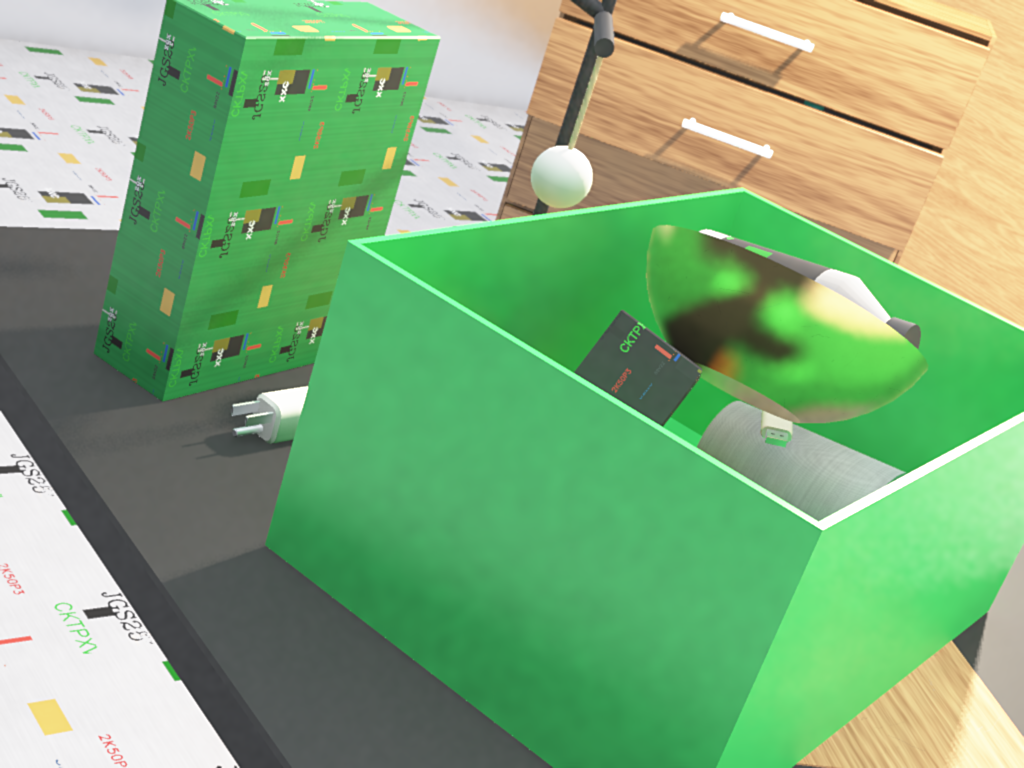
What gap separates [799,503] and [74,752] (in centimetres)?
90.6

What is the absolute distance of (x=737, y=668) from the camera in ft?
2.03

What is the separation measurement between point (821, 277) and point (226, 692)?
15.14 inches

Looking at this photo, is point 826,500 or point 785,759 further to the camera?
point 826,500

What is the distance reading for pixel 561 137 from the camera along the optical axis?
1.07m

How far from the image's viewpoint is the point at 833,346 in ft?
2.54

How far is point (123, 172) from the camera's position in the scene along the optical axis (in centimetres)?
292.0

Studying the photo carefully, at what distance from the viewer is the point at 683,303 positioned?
0.81 metres

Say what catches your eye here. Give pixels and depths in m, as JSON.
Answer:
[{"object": "bowl", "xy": [773, 331], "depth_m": 0.777}, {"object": "ball", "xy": [561, 177], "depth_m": 0.975}]

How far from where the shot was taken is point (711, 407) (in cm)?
104.2

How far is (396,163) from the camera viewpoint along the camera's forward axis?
94.7cm

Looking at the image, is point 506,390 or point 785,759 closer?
point 506,390

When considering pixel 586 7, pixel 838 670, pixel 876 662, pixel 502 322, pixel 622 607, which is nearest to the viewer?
pixel 622 607

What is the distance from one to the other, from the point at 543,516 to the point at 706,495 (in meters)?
0.08

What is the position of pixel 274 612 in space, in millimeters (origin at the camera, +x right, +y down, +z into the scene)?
(-113, 109, 728)

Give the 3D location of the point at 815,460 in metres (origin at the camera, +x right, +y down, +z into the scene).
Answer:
(0.176, 0.044, 0.888)

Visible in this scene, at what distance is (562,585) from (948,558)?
23.5 cm

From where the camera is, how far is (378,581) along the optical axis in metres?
0.73
